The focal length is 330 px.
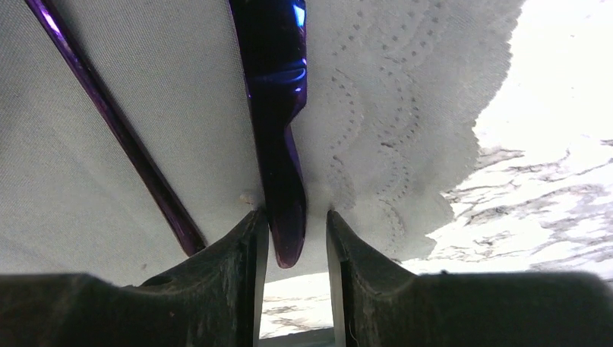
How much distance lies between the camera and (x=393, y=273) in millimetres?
77

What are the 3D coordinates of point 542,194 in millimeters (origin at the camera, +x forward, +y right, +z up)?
(187, 137, -12)

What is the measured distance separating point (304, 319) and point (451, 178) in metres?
0.200

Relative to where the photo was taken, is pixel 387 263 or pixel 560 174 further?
pixel 560 174

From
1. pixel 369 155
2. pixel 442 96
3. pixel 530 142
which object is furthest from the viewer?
pixel 530 142

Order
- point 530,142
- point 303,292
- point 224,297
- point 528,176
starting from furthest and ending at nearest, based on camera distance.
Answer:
1. point 303,292
2. point 528,176
3. point 530,142
4. point 224,297

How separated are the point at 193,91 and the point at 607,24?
142mm

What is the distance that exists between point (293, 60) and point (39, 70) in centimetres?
6.9

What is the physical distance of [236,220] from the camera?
0.151 metres

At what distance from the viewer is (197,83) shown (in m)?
0.100

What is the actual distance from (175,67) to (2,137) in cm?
6.1

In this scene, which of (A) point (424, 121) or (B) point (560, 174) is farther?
(B) point (560, 174)

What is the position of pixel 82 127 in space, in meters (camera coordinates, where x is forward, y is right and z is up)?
(0.104, -0.071, 0.015)

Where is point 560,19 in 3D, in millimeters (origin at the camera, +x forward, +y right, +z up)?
(109, 85, 52)

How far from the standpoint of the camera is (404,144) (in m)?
0.126

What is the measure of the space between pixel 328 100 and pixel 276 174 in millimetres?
36

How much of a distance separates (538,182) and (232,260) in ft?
0.569

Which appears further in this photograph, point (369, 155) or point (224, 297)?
point (369, 155)

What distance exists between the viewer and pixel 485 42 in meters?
0.094

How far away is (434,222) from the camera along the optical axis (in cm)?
15.8

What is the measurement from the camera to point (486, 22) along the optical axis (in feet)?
0.294

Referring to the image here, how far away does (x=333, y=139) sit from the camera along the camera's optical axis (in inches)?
4.84

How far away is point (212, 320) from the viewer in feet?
0.211
